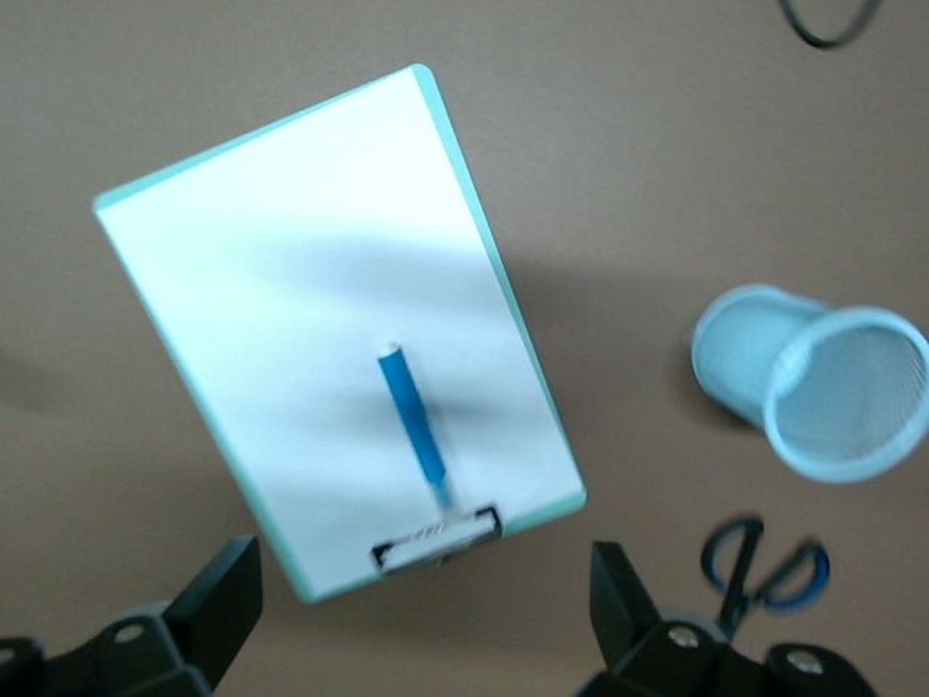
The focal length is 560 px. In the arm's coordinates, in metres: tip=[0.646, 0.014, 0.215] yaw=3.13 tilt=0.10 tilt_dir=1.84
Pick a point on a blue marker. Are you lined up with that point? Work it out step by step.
Blue marker: pixel (404, 392)
Spot straight below the gripper: (439, 372)
Offset right in the image ≈ -0.023 m
Offset up in the image ≈ -0.010 m
Image right, in the arm's axes = (cos(yaw), sin(yaw)) = (cos(3.13), sin(3.13)) = (-1.000, 0.012)
Image up, in the arm's axes = (-sin(yaw), cos(yaw)) = (-0.012, -1.000)
Move = offset right · image right + offset up · image up = -0.023 · (-1.000, 0.012) + (-0.010) · (-0.012, -1.000) = (0.023, 0.010) m
Target = tip + move = (0.646, 0.014) + (0.023, 0.010) = (0.669, 0.024) m
Distance to move = √(0.023² + 0.010²) = 0.025 m
Lined up (within 0.02 m)? 0.025 ≥ 0.02, so no
